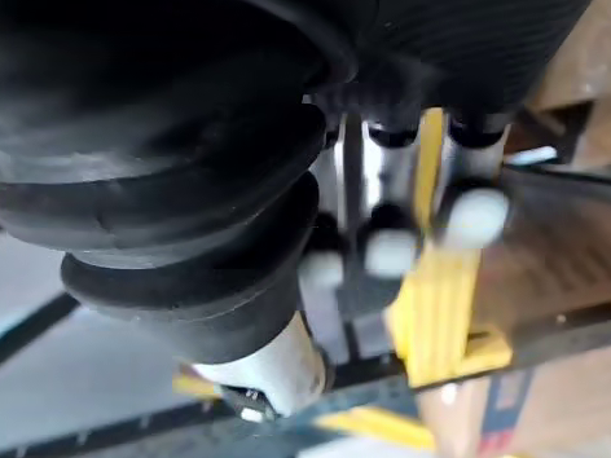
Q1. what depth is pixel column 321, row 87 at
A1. 2.9 inches

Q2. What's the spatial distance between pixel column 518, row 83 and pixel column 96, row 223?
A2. 3.5 inches

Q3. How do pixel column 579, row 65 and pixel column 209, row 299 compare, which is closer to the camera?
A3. pixel column 209, row 299

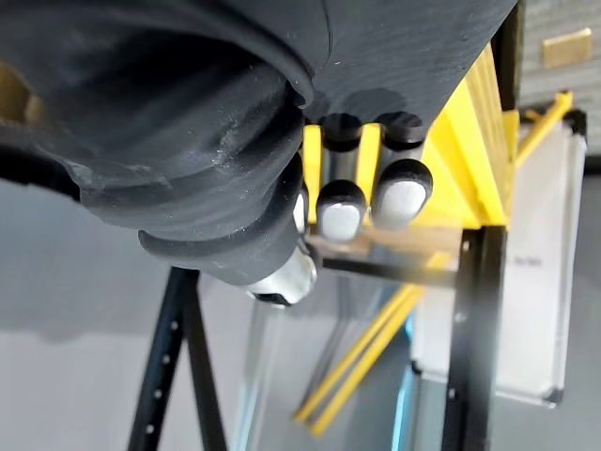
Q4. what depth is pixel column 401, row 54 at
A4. 2.6 inches

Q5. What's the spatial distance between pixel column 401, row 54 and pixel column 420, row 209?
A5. 2.6 inches

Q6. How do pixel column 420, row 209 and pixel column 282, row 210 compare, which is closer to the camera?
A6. pixel column 282, row 210

